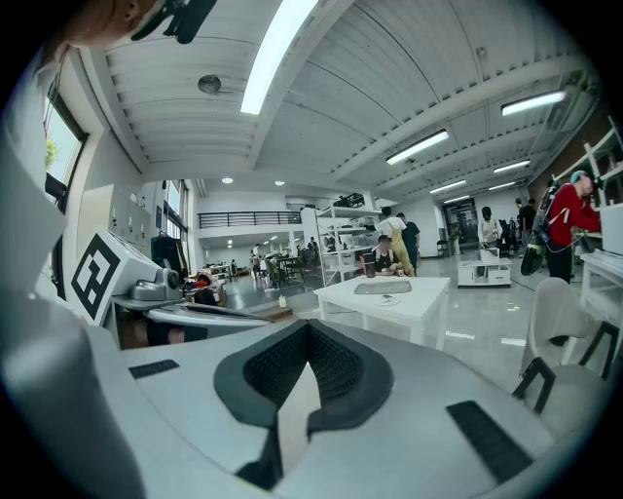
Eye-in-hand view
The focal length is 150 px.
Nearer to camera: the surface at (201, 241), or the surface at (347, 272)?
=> The surface at (347, 272).
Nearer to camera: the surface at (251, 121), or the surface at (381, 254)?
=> The surface at (251, 121).
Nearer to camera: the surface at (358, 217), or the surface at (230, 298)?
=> The surface at (230, 298).
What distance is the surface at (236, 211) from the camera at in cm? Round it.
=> 646 centimetres.
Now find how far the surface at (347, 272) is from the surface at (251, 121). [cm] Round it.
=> 303 centimetres.
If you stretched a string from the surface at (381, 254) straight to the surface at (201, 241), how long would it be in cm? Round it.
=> 734 centimetres.
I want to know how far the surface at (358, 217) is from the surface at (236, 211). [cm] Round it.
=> 560 centimetres.
